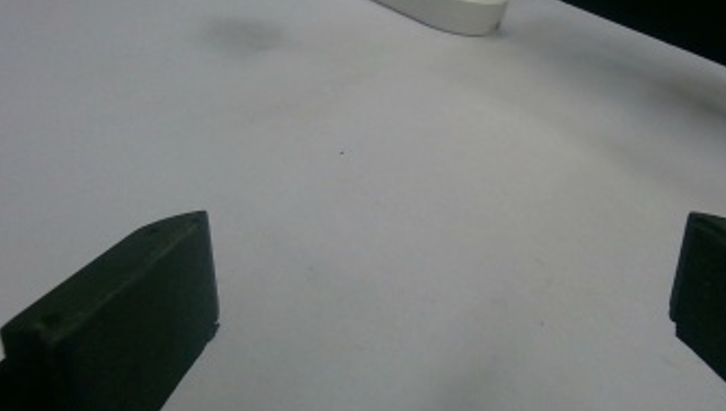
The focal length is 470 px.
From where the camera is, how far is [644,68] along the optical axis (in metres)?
0.42

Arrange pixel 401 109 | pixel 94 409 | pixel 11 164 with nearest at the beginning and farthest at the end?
pixel 94 409 < pixel 11 164 < pixel 401 109

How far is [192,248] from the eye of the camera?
8.1cm

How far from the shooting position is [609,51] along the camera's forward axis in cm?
44.0

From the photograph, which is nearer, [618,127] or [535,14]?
[618,127]

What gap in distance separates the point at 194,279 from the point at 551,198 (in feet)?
0.72

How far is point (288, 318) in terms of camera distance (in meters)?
0.18

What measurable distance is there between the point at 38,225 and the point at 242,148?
90mm

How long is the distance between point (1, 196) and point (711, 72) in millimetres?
573

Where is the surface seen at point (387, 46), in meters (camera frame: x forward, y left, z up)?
(0.359, -0.020, 0.122)

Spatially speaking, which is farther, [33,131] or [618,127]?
[618,127]

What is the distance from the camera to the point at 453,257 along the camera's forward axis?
211mm

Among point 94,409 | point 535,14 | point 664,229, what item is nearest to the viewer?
point 94,409

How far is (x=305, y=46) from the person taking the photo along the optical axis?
0.34 meters

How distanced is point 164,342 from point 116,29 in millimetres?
295

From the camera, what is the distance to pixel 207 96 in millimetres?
271

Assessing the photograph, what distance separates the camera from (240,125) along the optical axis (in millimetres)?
257

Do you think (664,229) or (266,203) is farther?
(664,229)

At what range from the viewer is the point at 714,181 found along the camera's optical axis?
0.30 meters

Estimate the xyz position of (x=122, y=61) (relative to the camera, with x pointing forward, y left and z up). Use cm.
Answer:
(28.2, 13.9, 8.3)

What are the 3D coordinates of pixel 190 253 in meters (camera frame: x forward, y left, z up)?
(0.081, 0.028, -0.008)

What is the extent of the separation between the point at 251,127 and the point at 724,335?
22.9cm

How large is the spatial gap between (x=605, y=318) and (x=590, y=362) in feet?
0.09
